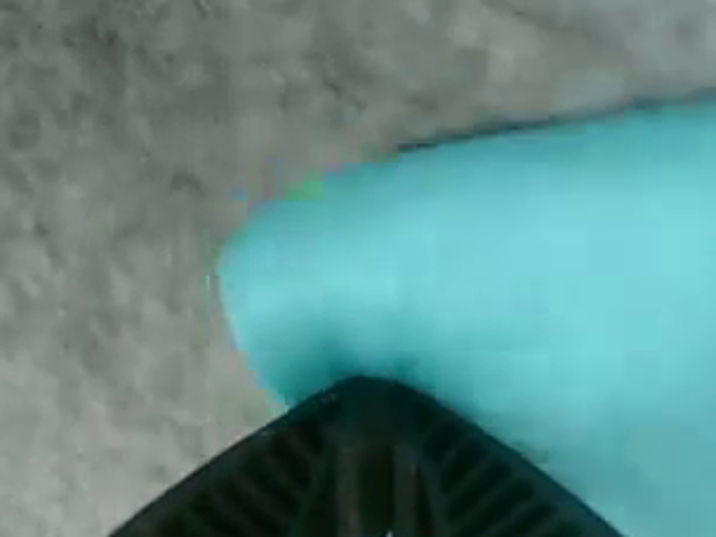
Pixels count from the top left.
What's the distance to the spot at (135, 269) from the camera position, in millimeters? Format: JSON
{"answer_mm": 139}
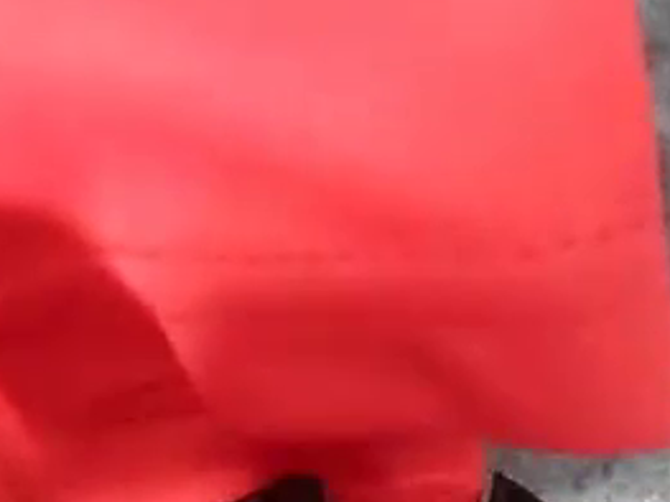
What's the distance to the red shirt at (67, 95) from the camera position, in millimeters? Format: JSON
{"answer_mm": 101}
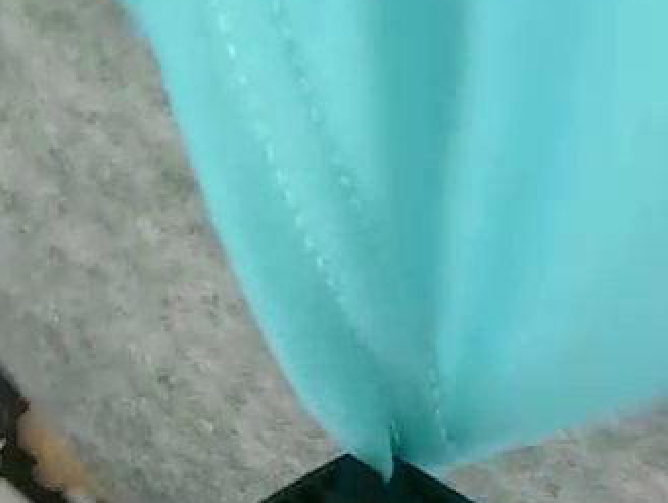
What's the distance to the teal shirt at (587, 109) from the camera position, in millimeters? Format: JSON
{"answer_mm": 118}
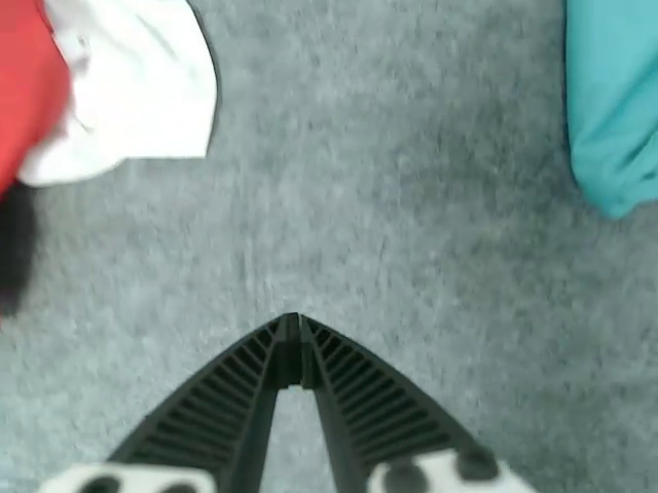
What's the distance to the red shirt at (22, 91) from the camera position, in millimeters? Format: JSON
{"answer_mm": 232}
